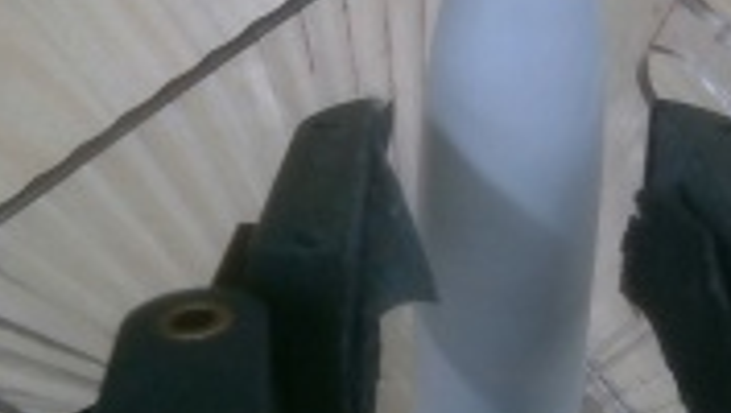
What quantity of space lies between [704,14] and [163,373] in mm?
186

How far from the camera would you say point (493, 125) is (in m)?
0.09

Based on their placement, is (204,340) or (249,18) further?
(249,18)

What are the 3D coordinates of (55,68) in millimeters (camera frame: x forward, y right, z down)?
(222, -75, -34)

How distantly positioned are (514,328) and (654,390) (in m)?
0.11

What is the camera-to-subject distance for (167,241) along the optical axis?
209 mm

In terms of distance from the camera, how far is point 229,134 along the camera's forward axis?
215 mm

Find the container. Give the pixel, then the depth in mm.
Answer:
[179, 101], 218 mm

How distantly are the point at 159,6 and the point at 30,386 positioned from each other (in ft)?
0.30

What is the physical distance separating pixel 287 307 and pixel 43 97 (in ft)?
0.55

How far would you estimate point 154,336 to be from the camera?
0.07m

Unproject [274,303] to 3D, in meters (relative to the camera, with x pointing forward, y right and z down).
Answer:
(0.073, -0.007, 0.008)

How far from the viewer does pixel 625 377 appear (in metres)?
0.20

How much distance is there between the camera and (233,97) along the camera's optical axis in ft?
0.71

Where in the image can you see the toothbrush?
(510, 30)

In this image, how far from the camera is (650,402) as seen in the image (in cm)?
19.4

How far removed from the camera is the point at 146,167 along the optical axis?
21.4 cm

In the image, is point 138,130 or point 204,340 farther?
point 138,130
